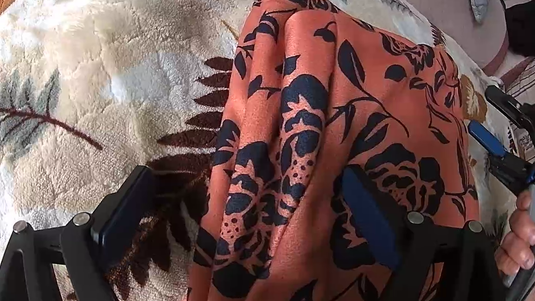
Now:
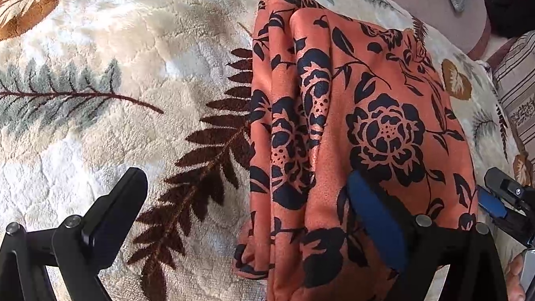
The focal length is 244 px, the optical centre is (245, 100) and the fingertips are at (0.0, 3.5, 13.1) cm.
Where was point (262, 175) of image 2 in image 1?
[211, 243]
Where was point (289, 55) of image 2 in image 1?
[276, 77]
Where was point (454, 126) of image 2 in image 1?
[473, 176]
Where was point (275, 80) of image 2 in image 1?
[248, 114]
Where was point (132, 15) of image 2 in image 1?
[83, 12]
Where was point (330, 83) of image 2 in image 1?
[322, 134]
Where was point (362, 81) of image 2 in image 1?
[368, 126]
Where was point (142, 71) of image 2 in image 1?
[82, 90]
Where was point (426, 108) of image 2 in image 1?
[450, 161]
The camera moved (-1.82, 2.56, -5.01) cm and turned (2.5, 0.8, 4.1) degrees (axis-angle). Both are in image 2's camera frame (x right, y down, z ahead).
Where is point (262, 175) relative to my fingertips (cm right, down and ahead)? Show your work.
Match in image 1: (211, 243)
Lens distortion: too large to triangulate
Depth ≈ 13.6 cm
Right of the camera ≈ 1.0 cm
Down from the camera ≈ 4.4 cm
Offset = (right, down, depth) − fingertips = (1.0, 4.4, 13.6) − (0.0, 3.5, 13.1) = (1.0, 0.9, 0.5) cm
Between the fingers? maybe
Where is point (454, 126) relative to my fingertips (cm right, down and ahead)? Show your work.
Match in image 1: (473, 176)
Lens distortion: too large to triangulate
Depth ≈ 17.5 cm
Right of the camera ≈ 20.8 cm
Down from the camera ≈ 2.6 cm
Offset = (right, down, depth) − fingertips = (20.8, 2.6, 17.5) − (0.0, 3.5, 13.1) = (20.8, -0.9, 4.4) cm
Between the fingers? no
